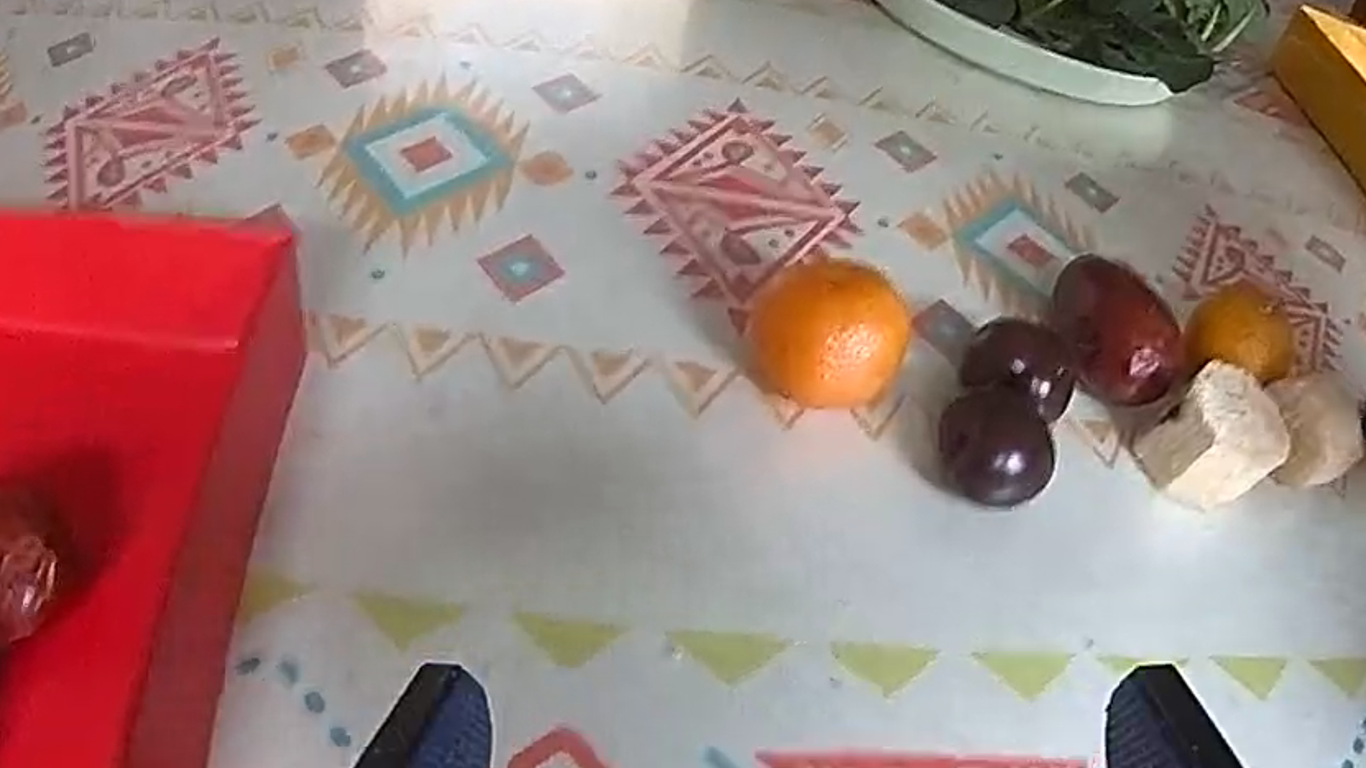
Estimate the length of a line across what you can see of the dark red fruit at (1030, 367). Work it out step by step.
Physical size ~ 2.8 cm
Edges: (972, 342), (1076, 387)
Size in the image = sqrt((1076 - 972)**2 + (387 - 342)**2) = 113 px
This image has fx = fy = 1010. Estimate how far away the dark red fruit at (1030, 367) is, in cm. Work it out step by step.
Distance from the camera = focal length * physical size / size in the image = 1010 * 2.8 / 113 = 25.0 cm
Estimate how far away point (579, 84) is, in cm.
31.2
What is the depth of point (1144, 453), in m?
0.251
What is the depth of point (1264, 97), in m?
0.474
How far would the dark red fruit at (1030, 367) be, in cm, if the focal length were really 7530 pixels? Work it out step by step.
Distance from the camera = focal length * physical size / size in the image = 7530 * 2.8 / 113 = 186.6 cm
